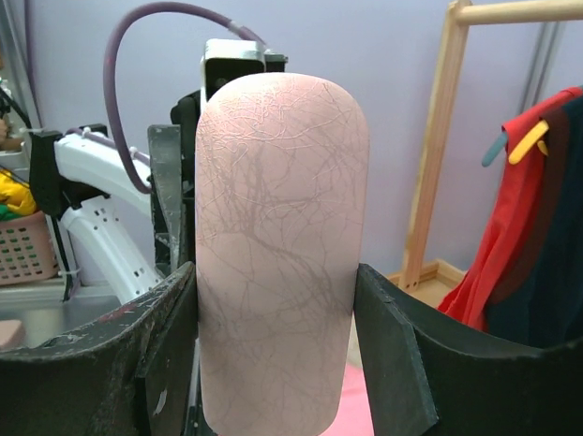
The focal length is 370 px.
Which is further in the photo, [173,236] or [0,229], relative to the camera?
[0,229]

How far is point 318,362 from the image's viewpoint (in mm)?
136

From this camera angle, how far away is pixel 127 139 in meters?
0.699

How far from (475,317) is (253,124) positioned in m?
0.500

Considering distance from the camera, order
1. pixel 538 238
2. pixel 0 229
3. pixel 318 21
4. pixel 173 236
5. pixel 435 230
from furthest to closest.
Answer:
pixel 435 230
pixel 0 229
pixel 318 21
pixel 538 238
pixel 173 236

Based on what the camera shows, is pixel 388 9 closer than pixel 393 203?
Yes

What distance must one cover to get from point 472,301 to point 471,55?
0.528 metres

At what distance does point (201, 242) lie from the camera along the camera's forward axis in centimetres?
12.9

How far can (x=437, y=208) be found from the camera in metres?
0.903

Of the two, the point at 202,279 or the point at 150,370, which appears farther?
the point at 202,279

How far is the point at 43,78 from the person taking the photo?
2.050 ft

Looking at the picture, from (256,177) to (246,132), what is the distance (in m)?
0.014

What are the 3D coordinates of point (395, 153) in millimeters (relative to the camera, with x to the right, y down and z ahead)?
(232, -144, 825)

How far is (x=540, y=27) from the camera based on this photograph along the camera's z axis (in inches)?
29.54

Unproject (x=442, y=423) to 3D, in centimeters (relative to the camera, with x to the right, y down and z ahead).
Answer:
(2.9, 3.9, 6.8)

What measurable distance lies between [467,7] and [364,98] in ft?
0.780

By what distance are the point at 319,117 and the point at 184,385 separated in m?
0.095

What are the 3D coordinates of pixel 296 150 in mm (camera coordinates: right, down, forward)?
(2, -21, 116)

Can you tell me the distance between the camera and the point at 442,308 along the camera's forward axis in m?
0.537

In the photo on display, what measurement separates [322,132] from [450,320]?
66mm

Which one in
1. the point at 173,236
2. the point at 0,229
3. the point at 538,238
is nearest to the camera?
the point at 173,236

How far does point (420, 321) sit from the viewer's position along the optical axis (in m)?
0.087

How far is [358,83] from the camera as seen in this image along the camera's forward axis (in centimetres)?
74.4
